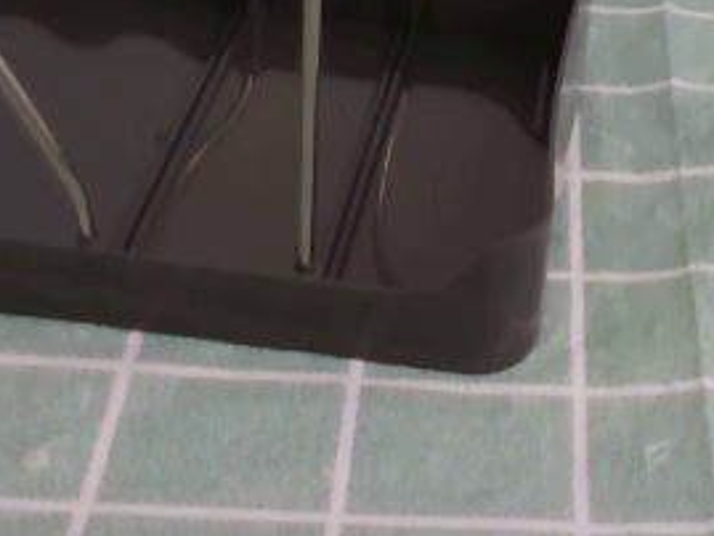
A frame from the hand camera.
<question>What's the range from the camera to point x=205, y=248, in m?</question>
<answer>0.378 meters.</answer>
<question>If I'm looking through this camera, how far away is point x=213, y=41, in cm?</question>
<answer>44.5 centimeters.</answer>
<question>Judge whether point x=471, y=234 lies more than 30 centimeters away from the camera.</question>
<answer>Yes.</answer>
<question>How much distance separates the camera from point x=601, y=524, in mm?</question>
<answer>305 millimeters.</answer>
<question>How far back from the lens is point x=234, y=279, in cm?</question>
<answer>33.6 centimeters.</answer>
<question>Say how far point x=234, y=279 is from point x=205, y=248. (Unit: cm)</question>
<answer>4.3 centimeters.</answer>
